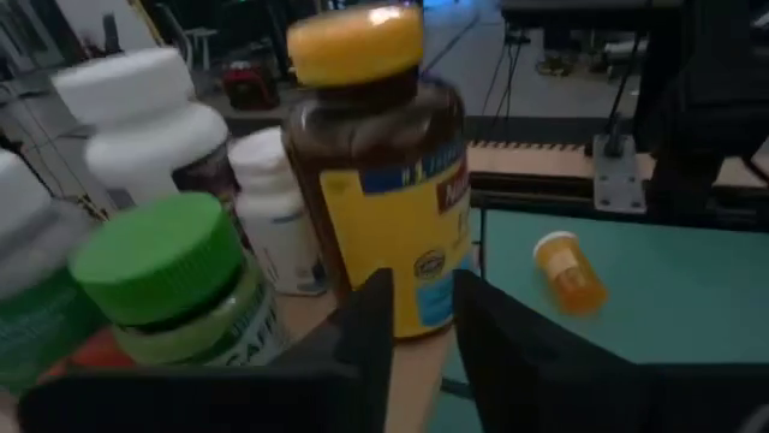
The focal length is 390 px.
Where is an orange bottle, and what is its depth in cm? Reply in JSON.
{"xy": [566, 271], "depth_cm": 35.2}
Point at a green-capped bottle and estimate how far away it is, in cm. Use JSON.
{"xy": [168, 289], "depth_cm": 10.5}
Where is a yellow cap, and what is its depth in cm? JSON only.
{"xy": [356, 46], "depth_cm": 11.9}
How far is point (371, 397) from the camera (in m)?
0.067
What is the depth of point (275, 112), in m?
3.508
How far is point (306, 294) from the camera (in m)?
0.214
